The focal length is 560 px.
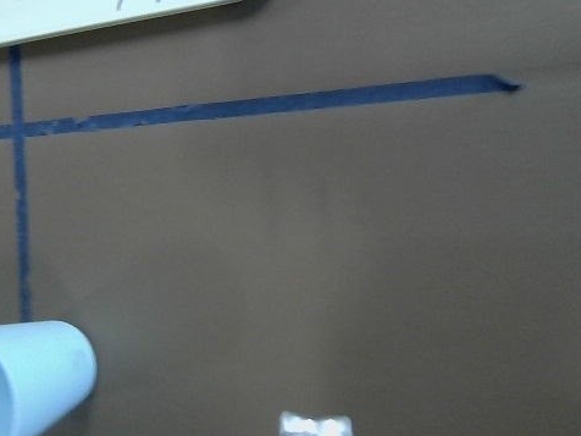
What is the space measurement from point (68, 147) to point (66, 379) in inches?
5.85

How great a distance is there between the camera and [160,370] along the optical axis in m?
0.35

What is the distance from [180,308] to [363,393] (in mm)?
121

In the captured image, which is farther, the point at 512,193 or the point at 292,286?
the point at 292,286

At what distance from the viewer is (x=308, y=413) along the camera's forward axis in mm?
328

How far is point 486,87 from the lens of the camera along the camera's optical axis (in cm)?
29.6

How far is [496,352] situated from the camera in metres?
0.30

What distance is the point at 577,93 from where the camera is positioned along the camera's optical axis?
28.4 cm

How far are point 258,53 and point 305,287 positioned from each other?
0.14m

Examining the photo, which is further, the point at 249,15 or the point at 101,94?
the point at 101,94

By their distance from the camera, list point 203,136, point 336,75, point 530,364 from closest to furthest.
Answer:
1. point 530,364
2. point 336,75
3. point 203,136

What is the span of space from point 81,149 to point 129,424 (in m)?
0.18

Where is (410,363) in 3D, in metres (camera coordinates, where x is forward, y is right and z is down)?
(0.311, 0.065, 0.079)

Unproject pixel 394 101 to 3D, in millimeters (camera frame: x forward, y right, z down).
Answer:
(310, 57, -63)

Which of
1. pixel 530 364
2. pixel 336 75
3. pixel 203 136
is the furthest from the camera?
pixel 203 136

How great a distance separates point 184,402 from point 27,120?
0.712 ft

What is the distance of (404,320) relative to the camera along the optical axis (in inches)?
12.26

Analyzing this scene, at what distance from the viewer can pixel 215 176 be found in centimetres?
34.1

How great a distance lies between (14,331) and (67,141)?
0.13 metres

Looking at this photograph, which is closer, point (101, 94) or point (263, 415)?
point (263, 415)

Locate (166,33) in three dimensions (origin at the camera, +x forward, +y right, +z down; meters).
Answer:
(0.347, -0.077, -0.115)

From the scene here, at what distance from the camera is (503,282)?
0.30 m

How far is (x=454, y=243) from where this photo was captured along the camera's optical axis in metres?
0.30
